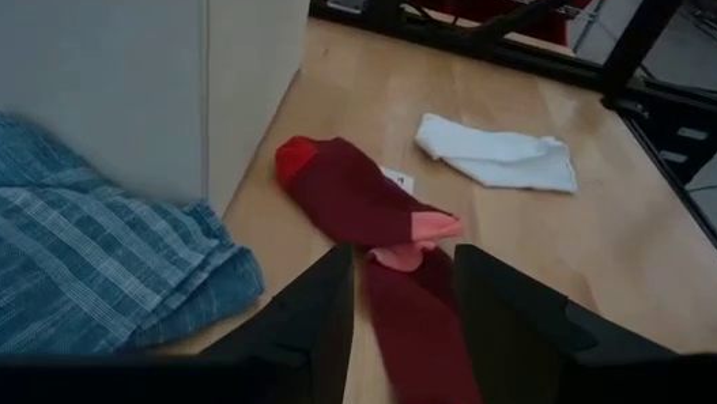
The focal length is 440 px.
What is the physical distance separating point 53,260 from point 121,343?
50 mm

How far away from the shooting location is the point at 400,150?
42.9 centimetres

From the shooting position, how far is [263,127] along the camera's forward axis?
37.7 cm

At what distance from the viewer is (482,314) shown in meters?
0.087

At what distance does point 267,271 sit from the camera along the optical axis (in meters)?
0.289

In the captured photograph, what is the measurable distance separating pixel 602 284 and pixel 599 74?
45.9 cm

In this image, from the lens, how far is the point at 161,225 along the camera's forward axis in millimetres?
240

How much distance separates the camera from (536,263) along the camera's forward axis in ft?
1.151

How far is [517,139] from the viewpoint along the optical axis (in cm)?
47.3

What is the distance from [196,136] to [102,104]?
5.0cm

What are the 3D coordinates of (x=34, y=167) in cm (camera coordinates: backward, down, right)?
(-22.9, -1.8, -16.8)

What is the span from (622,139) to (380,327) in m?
0.468

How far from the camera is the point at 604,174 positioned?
484mm

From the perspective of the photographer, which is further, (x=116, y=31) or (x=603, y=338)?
(x=116, y=31)

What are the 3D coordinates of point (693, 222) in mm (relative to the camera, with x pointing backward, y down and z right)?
(-447, 21, 348)

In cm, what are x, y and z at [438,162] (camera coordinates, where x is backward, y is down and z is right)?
(-42.7, -3.9, 7.8)

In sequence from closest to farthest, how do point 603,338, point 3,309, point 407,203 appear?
point 603,338 → point 3,309 → point 407,203

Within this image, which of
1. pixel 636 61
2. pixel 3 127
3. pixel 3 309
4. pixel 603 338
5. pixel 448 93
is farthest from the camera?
pixel 636 61

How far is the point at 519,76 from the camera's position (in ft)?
2.121

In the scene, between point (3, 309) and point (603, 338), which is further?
point (3, 309)

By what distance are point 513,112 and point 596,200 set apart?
16.4 cm

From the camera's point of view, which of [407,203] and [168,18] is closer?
[168,18]

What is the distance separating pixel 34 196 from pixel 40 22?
0.082 meters
